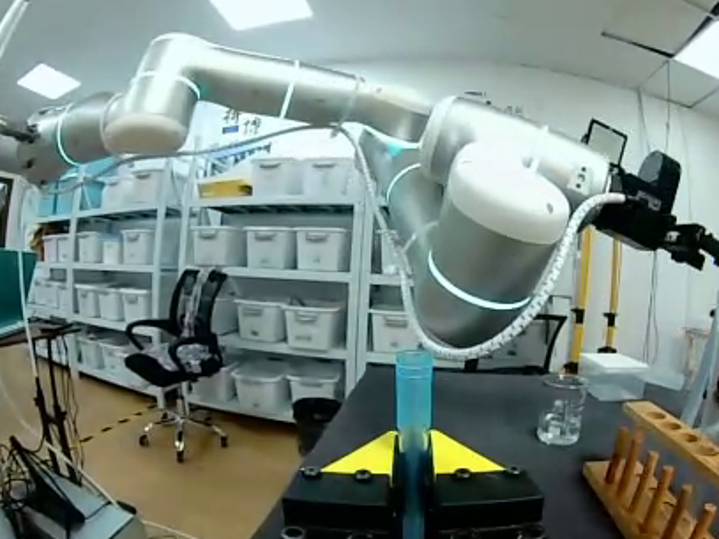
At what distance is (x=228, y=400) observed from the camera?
84.27 inches

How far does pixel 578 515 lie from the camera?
230 millimetres

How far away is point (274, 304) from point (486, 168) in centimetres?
189.3

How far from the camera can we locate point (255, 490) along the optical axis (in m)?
1.397

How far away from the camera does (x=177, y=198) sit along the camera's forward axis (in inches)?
94.64

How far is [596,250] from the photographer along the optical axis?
7.084 feet

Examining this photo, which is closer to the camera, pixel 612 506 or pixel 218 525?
pixel 612 506

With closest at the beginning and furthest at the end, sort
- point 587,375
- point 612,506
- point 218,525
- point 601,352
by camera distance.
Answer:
point 612,506 → point 587,375 → point 218,525 → point 601,352

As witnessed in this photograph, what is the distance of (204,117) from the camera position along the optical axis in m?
2.832

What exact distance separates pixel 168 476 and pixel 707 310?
12.254 ft

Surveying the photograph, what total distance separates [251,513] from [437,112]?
5.005 ft

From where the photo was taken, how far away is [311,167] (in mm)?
2102

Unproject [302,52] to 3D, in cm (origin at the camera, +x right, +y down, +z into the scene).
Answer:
(-49.2, -168.1, 252.7)

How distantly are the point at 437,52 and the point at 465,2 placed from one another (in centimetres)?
60.9

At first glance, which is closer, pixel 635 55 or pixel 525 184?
pixel 525 184

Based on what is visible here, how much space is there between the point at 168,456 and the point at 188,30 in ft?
9.089

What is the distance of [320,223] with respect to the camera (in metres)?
2.426

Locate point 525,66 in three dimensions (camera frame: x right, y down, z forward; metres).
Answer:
(1.186, -1.585, 2.330)

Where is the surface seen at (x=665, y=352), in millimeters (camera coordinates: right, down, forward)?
(2228, 577, 2011)

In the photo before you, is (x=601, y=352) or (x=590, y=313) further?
(x=590, y=313)

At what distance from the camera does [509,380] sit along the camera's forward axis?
694 mm

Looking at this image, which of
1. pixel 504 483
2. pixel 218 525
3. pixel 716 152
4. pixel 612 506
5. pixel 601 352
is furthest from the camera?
pixel 716 152

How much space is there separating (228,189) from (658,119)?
3.234 m
